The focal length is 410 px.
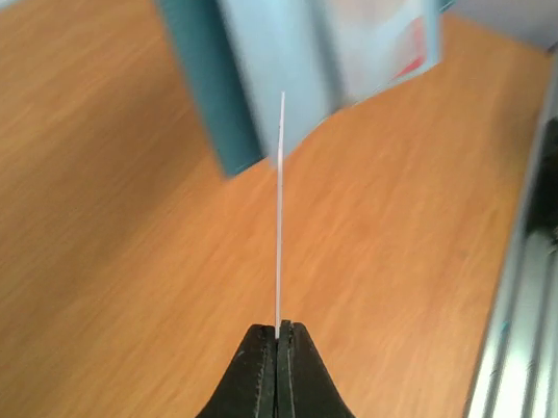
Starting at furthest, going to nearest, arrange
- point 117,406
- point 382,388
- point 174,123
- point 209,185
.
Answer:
1. point 174,123
2. point 209,185
3. point 382,388
4. point 117,406

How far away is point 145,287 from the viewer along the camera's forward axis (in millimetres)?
355

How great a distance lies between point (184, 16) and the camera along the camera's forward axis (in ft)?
0.51

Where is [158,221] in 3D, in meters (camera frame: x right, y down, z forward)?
(-0.115, 0.012, 0.388)

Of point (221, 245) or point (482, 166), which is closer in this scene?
point (221, 245)

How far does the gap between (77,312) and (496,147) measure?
49.3 cm

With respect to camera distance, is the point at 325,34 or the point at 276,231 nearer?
the point at 325,34

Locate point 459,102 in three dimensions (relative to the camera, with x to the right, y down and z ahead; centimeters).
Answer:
(23.8, -14.1, 53.4)

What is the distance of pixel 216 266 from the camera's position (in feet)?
1.22

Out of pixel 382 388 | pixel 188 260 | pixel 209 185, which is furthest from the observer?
pixel 209 185

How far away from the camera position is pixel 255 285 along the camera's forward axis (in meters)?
0.37

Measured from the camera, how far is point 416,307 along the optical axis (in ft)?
1.25

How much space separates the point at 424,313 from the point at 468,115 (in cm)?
28.4

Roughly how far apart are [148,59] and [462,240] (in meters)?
0.42

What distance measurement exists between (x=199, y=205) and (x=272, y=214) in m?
0.07

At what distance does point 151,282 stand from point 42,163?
17.4 centimetres

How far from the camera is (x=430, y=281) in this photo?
1.299 feet

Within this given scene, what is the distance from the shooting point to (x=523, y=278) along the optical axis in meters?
0.41

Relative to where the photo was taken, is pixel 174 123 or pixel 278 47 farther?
pixel 174 123

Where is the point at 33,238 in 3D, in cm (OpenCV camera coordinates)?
(-22.2, 2.7, 36.3)

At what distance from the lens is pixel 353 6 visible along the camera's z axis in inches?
7.67

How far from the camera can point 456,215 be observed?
44.1 centimetres

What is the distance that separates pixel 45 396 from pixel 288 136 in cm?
27.1
